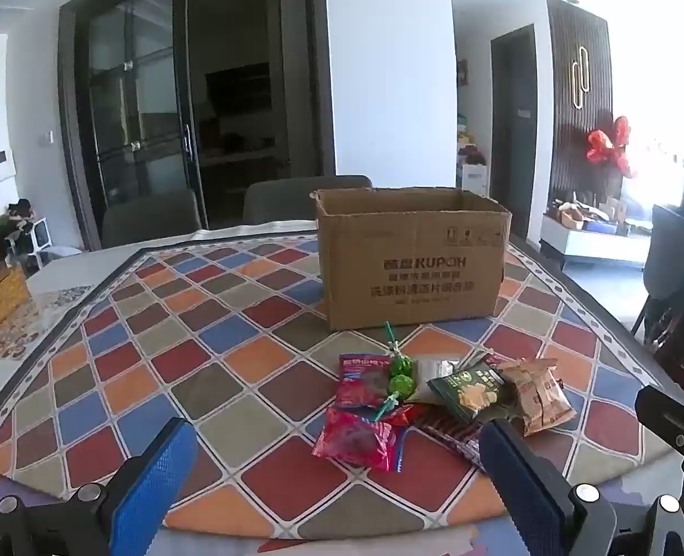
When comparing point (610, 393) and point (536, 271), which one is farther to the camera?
point (536, 271)

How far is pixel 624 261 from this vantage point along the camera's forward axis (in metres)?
2.17

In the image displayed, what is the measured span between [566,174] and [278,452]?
2943mm

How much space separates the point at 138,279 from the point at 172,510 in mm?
564

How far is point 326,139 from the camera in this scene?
5.014 feet

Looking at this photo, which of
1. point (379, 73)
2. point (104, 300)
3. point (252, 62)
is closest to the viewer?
point (104, 300)

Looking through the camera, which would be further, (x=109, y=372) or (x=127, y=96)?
(x=127, y=96)

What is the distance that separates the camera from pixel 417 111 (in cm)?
148.5

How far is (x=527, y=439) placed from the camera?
0.25m

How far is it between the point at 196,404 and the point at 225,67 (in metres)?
3.87

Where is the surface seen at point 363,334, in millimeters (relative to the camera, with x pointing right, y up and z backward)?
(27, -70, -422)

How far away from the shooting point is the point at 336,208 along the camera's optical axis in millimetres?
501

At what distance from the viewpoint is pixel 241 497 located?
0.22m

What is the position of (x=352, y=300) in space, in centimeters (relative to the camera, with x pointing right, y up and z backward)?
(1.3, -2.6, -40.7)

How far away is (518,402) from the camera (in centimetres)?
27.8

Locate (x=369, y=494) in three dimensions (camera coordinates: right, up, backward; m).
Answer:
(0.021, -0.162, -0.221)

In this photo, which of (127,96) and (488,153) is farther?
(488,153)

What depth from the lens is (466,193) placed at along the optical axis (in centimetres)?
49.7

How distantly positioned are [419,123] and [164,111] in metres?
1.33

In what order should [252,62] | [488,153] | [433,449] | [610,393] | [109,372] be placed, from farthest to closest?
[488,153] → [252,62] → [109,372] → [610,393] → [433,449]

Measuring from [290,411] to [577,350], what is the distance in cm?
36.6

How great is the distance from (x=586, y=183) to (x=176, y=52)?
304.2 cm

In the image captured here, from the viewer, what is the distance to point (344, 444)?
243mm
